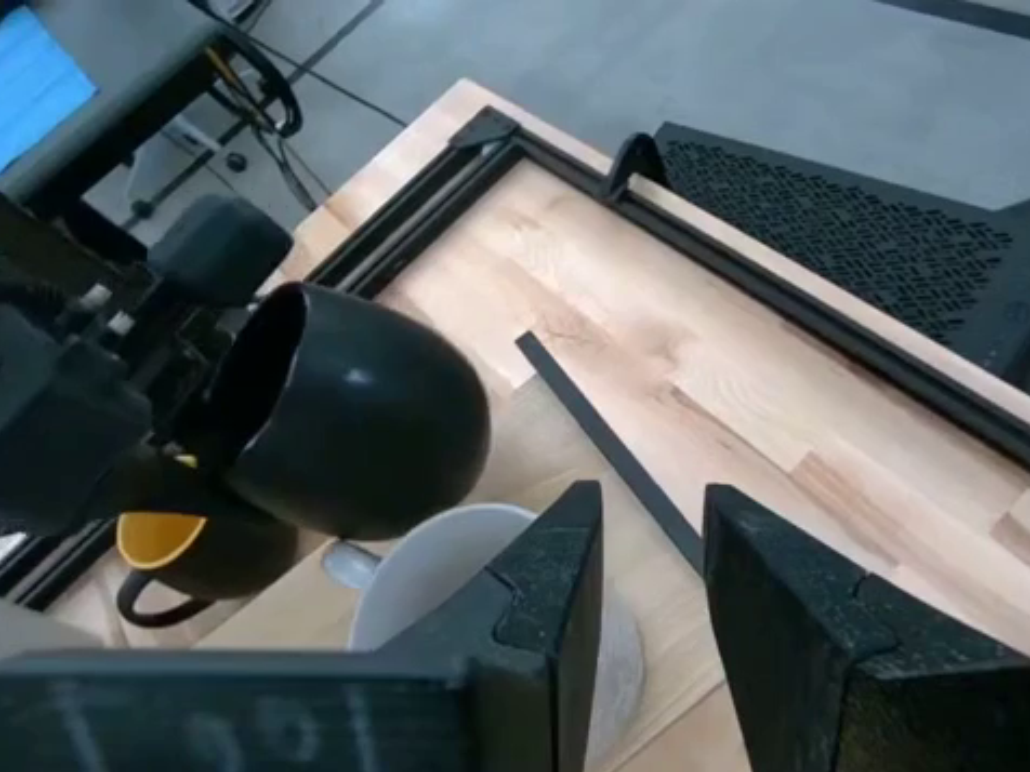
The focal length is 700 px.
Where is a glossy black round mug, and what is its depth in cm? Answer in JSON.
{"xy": [342, 440], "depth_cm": 26.6}
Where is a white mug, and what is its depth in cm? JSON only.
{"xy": [442, 552], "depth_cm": 28.3}
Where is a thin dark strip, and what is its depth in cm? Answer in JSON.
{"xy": [611, 453], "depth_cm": 33.6}
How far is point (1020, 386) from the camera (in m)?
0.794
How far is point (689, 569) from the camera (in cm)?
33.8
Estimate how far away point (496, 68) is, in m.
2.292
